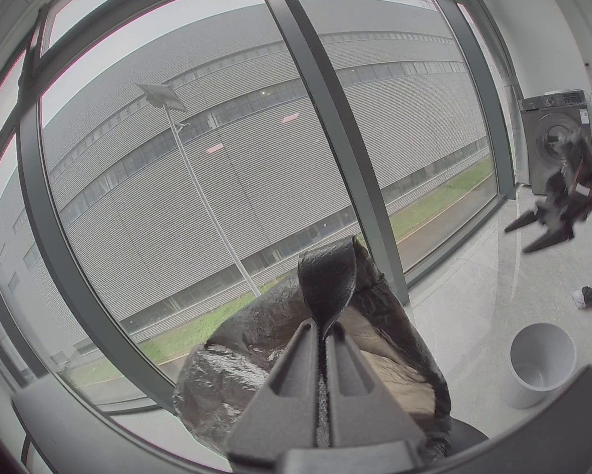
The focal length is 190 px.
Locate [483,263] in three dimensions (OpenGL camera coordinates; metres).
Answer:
(1.088, -0.183, -0.826)

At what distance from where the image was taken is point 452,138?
918mm

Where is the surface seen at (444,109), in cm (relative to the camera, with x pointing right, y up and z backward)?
(94.3, 80.9, -85.9)

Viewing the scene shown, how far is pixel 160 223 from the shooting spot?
2.394 feet

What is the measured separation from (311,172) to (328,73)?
0.423 meters

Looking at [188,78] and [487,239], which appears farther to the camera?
[487,239]

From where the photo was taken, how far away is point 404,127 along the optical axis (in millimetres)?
826

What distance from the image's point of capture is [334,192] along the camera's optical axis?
0.859 m

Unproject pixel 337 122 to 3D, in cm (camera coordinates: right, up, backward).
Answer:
(16.1, 46.3, -69.1)

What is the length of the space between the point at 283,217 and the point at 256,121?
423mm

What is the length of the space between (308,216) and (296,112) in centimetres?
46.3

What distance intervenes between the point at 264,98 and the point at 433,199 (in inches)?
42.03

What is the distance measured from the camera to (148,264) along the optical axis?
2.474ft

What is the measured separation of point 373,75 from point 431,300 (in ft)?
3.980

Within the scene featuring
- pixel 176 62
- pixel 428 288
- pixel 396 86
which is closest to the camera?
pixel 176 62

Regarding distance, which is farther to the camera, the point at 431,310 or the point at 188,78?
the point at 431,310

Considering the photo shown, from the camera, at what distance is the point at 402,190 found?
906 mm

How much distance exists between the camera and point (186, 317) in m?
0.838

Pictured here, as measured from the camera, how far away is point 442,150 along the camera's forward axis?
0.917 meters

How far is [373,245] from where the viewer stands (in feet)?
3.047

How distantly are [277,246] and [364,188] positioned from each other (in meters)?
0.454

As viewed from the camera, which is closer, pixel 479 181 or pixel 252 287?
pixel 252 287

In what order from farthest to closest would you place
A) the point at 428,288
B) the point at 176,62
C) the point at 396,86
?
the point at 428,288, the point at 396,86, the point at 176,62
